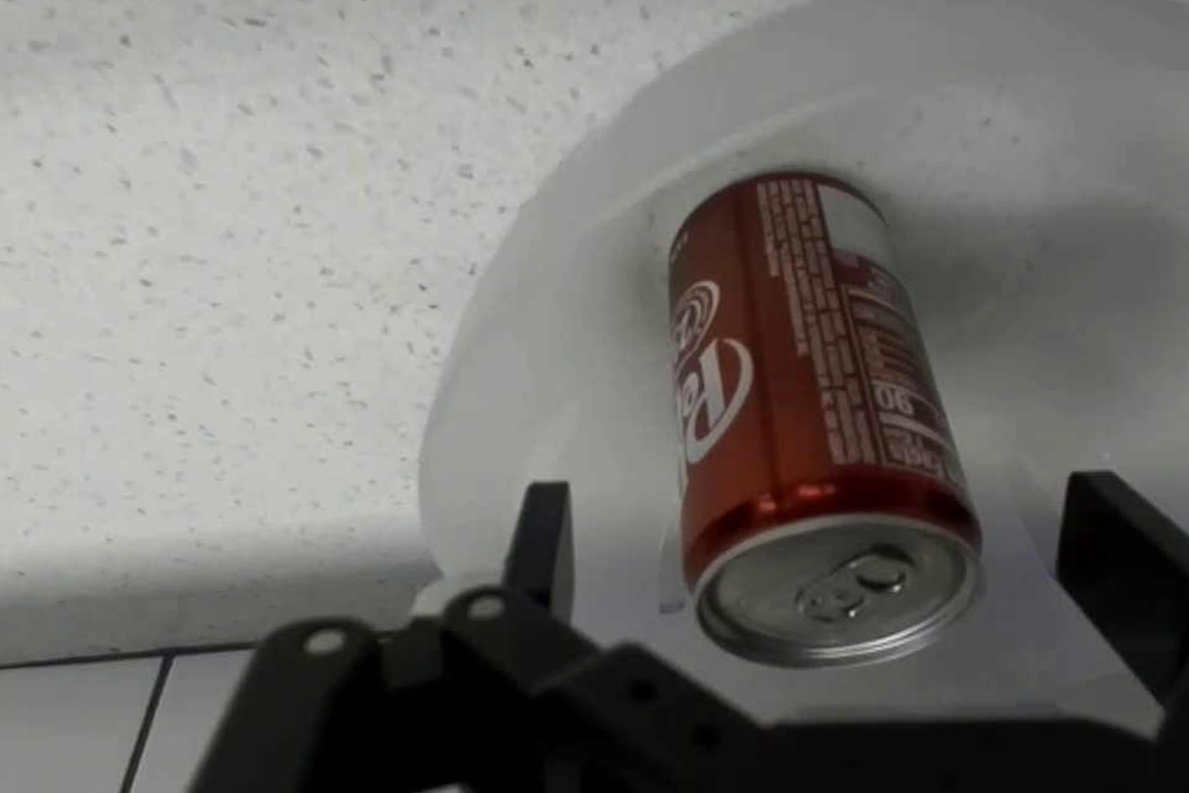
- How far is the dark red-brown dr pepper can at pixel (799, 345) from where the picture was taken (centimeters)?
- It's roughly 17.9 centimeters from the lens.
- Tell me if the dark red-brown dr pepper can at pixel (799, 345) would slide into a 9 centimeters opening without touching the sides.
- yes
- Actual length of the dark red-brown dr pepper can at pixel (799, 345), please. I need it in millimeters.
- Somewhere around 113 millimeters.
